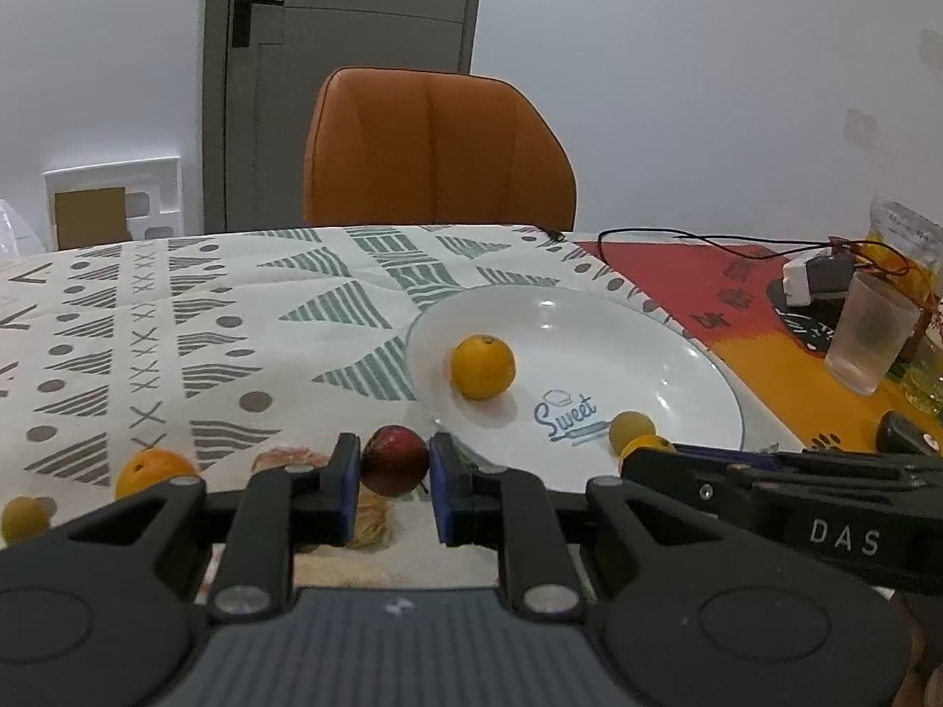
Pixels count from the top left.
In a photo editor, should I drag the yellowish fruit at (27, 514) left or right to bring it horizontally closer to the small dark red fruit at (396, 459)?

right

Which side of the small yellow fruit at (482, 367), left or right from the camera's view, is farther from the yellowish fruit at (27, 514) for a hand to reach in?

right

